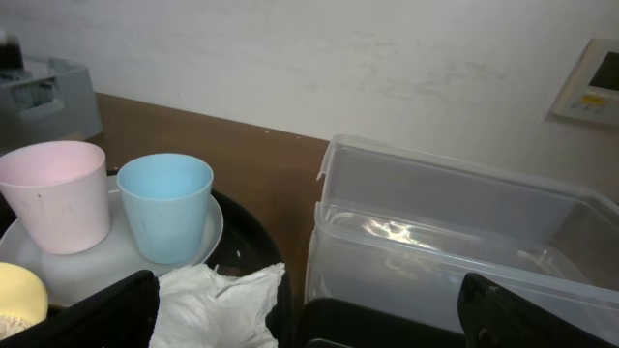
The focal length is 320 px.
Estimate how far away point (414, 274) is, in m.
0.229
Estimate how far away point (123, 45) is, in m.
0.600
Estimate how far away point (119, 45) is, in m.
0.601
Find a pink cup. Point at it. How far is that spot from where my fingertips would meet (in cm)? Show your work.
Where the fingertips would meet: at (306, 288), depth: about 9.5 cm
Pink cup: at (52, 172), depth: about 28.4 cm
Ahead = object depth - fingertip depth = 28.4 - 9.5 = 18.9 cm
Right of the fingertips: about -23.2 cm
Down from the fingertips: about -3.5 cm
Distance = sqrt(ahead^2 + right^2 + down^2) = sqrt(18.9^2 + (-23.2)^2 + (-3.5)^2) = 30.1 cm
